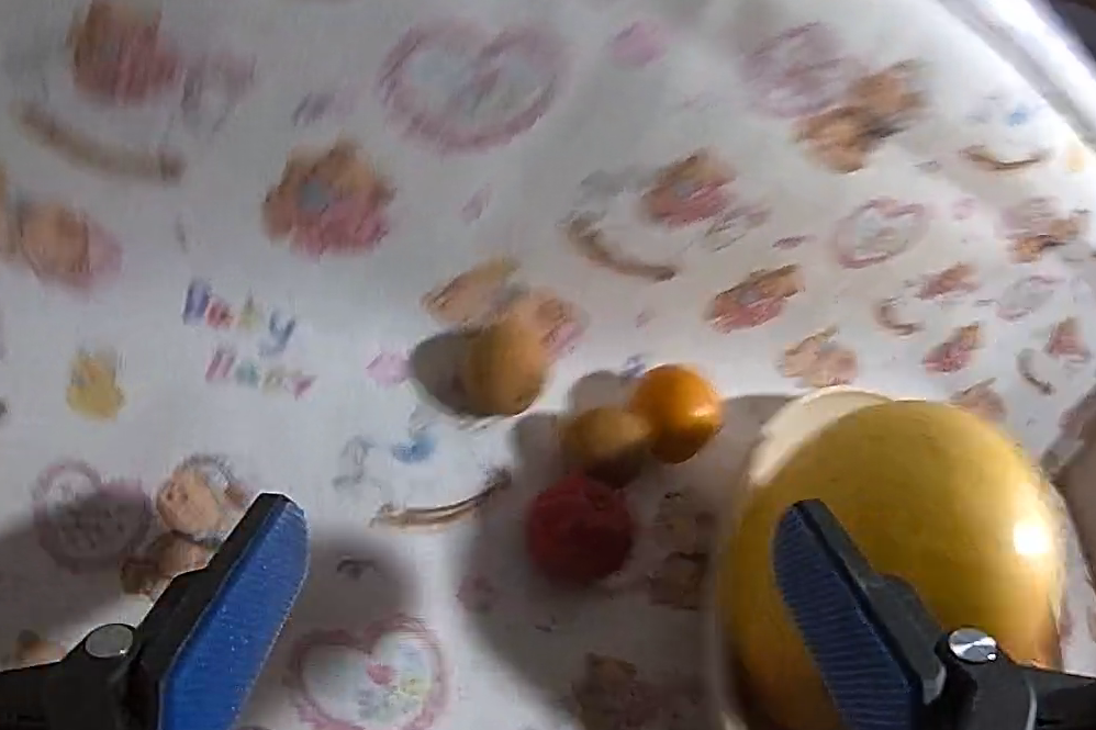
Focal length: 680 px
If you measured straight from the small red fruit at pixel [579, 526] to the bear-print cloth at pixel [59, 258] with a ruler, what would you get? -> 5.8 inches.
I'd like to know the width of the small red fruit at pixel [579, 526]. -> 1.1 inches.
